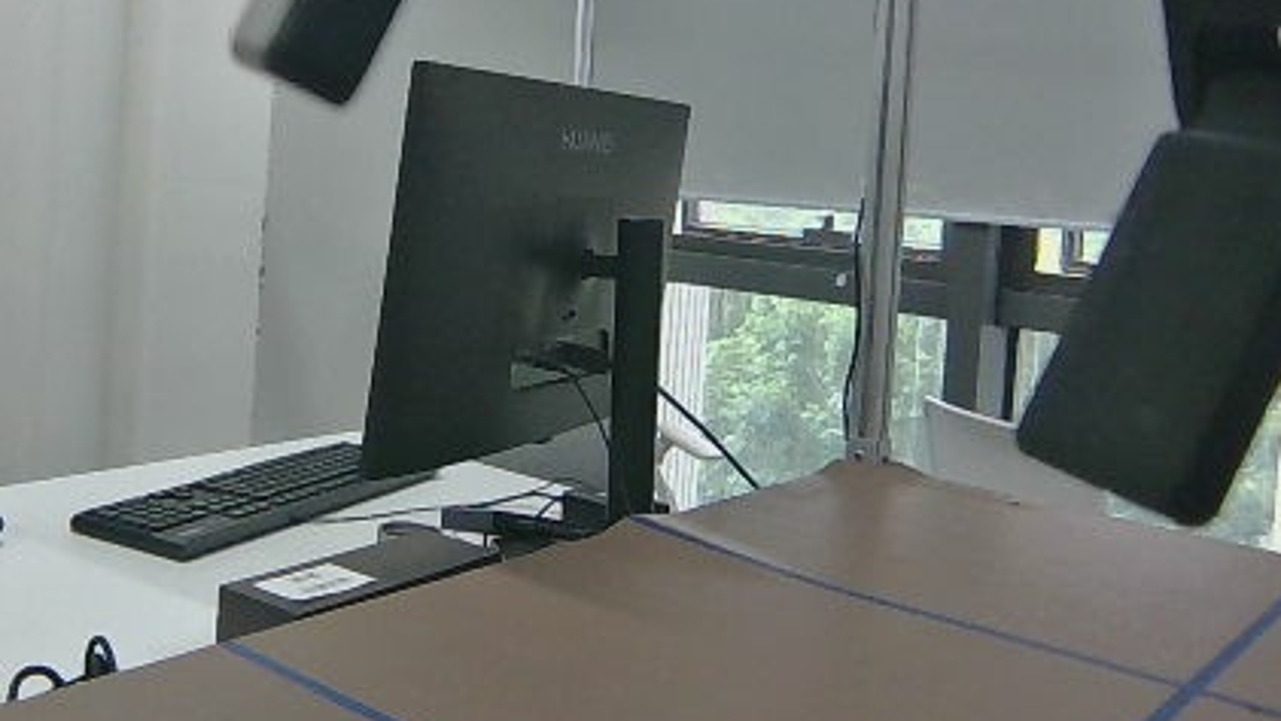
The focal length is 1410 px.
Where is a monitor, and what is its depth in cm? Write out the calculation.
Location: (534, 187)
Edges: (509, 447), (557, 85)
Apparent size = sqrt((557 - 509)^2 + (447 - 85)^2) = 365 px
True size: about 31.4 cm
Depth = focal length * true size / apparent size = 1410 * 31.4 / 365 = 121.3 cm
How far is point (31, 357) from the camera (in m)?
2.594
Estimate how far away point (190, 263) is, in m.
2.518
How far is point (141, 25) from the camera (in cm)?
259.3
